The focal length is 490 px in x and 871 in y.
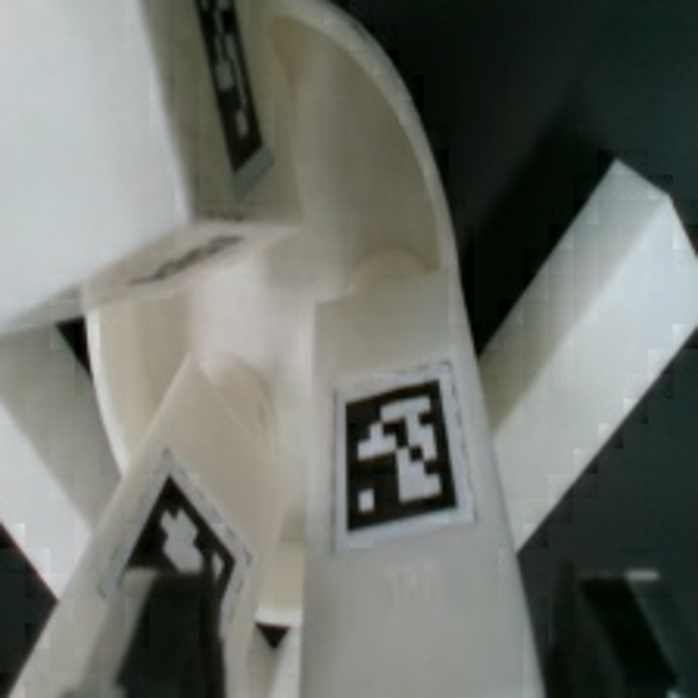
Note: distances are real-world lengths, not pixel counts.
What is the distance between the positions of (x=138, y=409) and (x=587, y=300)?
127 millimetres

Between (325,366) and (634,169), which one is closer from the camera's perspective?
(325,366)

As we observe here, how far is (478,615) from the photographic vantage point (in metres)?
0.078

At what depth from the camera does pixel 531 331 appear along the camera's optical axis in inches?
5.50

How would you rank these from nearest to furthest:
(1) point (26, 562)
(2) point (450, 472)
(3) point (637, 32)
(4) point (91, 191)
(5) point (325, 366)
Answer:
1. (4) point (91, 191)
2. (2) point (450, 472)
3. (5) point (325, 366)
4. (3) point (637, 32)
5. (1) point (26, 562)

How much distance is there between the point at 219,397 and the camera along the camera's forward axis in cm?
13.9

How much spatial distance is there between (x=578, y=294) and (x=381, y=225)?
0.177 feet

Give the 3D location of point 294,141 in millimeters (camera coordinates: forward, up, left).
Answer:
(140, 32, 17)

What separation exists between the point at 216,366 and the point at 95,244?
0.091m

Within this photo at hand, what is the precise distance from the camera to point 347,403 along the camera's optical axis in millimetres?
107

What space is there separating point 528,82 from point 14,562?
0.683 ft

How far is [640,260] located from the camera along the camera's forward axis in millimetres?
120

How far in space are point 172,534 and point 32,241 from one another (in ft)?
0.195

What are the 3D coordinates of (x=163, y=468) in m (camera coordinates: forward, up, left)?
(0.119, -0.017, 0.046)

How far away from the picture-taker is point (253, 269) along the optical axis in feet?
0.492

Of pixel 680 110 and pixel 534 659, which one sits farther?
pixel 680 110

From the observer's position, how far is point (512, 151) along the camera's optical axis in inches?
5.78

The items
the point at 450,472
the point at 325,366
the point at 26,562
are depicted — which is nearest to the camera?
the point at 450,472

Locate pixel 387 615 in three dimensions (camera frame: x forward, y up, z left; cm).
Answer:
(8.1, -2.5, -0.6)

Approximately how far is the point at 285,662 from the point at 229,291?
7.7 cm

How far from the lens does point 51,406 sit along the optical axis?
153mm

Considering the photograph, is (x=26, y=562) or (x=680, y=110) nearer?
(x=680, y=110)

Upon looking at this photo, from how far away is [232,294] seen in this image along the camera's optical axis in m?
0.152
